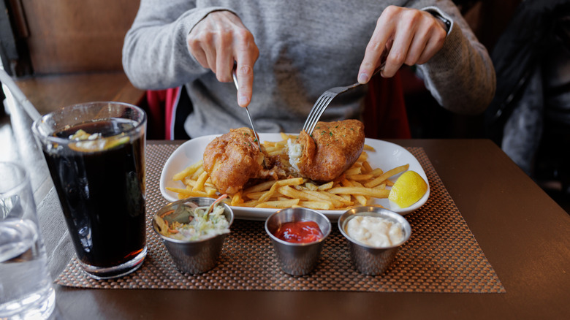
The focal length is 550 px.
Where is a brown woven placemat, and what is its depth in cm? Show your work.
Position in the image: (260, 269)
Edge pixels: (74, 258), (483, 254)
Apparent size = √((483 − 74)² + (258 − 254)²) = 409 px
Actual size ≈ 38.9 cm
Distance from the camera = focal length × actual size / apparent size = 550 × 38.9 / 409 = 52.3 cm
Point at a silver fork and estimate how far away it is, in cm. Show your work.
Position in the image: (327, 101)
Edge pixels: (302, 126), (384, 61)
Apparent size = √((384 − 302)² + (126 − 61)²) = 105 px
Actual size ≈ 12.6 cm
Distance from the camera = focal length × actual size / apparent size = 550 × 12.6 / 105 = 66.0 cm
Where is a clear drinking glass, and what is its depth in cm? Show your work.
Position in the image: (99, 182)
Edge pixels: (85, 103), (117, 275)
Apparent size = √((117 − 85)² + (275 − 103)²) = 175 px
Actual size ≈ 15.4 cm
Distance from the camera = focal length × actual size / apparent size = 550 × 15.4 / 175 = 48.4 cm
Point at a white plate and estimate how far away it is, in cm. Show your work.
Position in the image: (375, 160)
Edge pixels: (162, 171), (425, 175)
Apparent size = √((425 − 162)² + (175 − 171)²) = 263 px
Actual size ≈ 33.0 cm
Distance from the camera = focal length × actual size / apparent size = 550 × 33.0 / 263 = 69.0 cm
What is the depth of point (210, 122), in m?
0.836
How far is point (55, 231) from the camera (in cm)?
56.0
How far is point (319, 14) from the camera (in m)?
0.782
